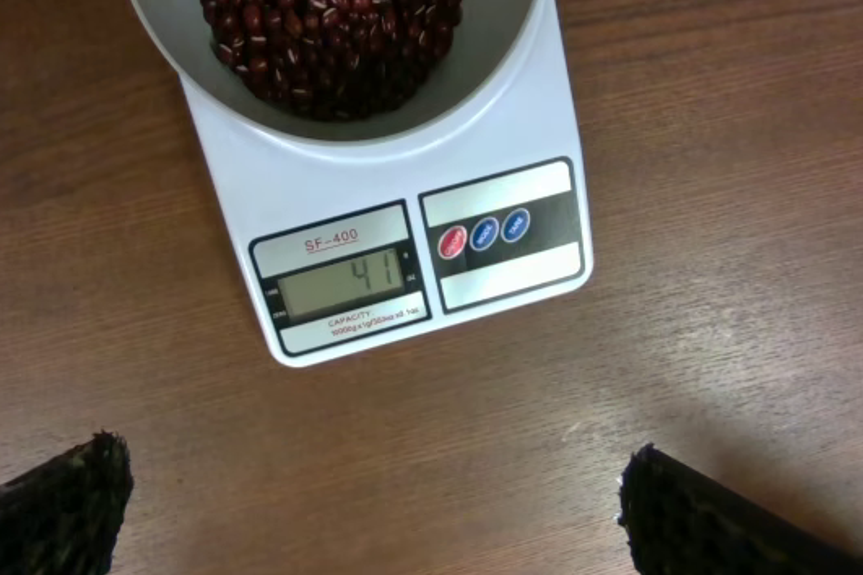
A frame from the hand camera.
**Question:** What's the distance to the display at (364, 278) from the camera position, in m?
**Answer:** ~0.229 meters

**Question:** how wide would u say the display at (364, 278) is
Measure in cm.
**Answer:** ~1.9 centimeters

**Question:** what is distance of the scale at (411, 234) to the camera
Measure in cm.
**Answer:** ~22.6 centimeters

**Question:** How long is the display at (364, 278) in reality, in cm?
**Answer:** ~5.1 centimeters

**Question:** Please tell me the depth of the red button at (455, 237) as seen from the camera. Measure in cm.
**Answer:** ~22.9 centimeters

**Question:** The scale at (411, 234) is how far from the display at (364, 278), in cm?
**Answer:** ~2.8 centimeters

